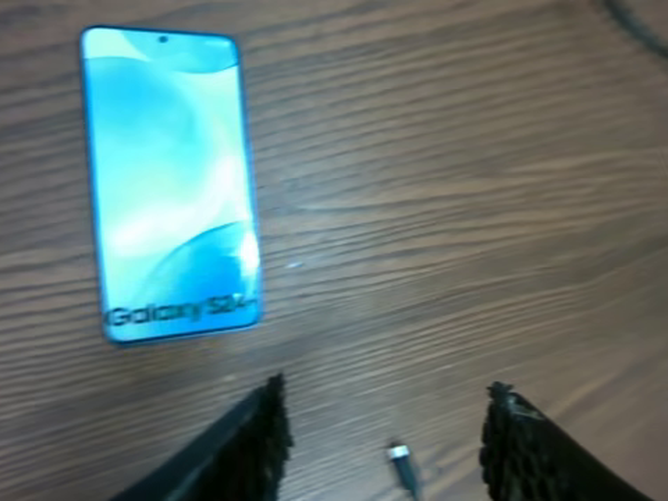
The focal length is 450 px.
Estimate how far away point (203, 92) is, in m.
0.232
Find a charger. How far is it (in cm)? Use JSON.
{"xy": [401, 461], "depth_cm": 27.1}
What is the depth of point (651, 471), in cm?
34.4
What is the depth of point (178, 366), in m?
0.232
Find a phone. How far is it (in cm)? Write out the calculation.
Pixel: (169, 181)
Opposite edges: (157, 30), (185, 334)
Size in the image = √((185 - 157)² + (334 - 30)²) = 305 px
Actual size ≈ 15.4 cm
Depth = focal length × actual size / size in the image = 450 × 15.4 / 305 = 22.7 cm
